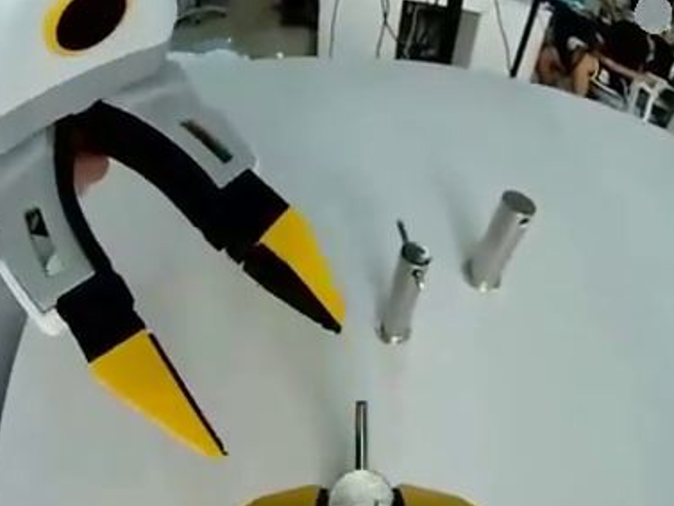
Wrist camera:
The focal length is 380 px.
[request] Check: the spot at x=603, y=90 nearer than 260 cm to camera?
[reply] yes
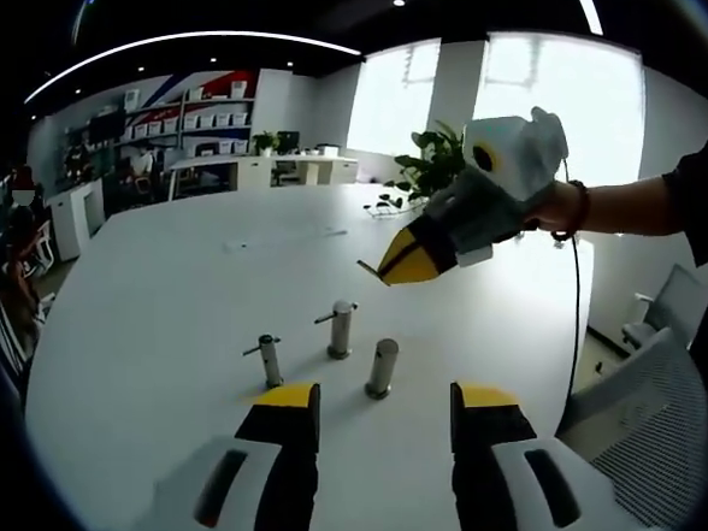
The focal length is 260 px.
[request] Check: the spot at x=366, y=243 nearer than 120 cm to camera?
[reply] yes
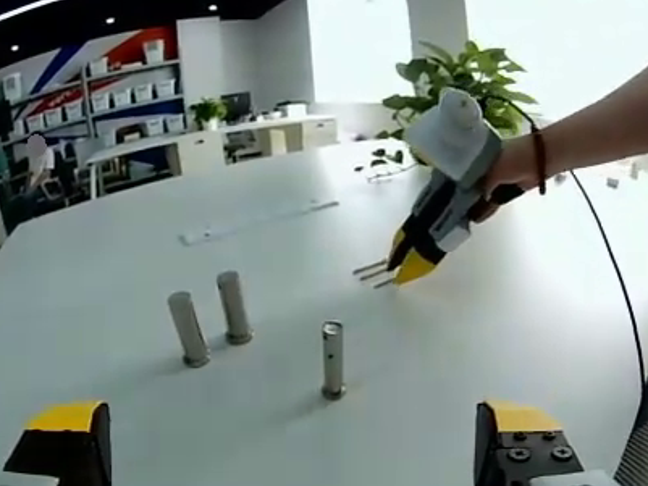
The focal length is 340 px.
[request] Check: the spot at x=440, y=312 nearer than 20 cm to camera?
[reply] no
